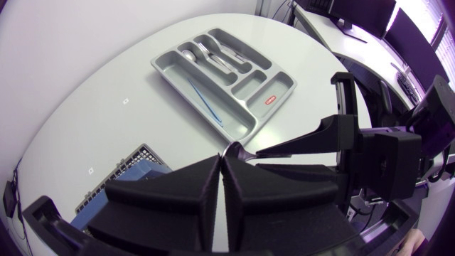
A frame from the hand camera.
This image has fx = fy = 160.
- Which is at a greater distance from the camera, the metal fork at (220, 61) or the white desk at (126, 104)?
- the metal fork
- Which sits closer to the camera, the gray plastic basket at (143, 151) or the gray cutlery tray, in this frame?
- Closer: the gray plastic basket
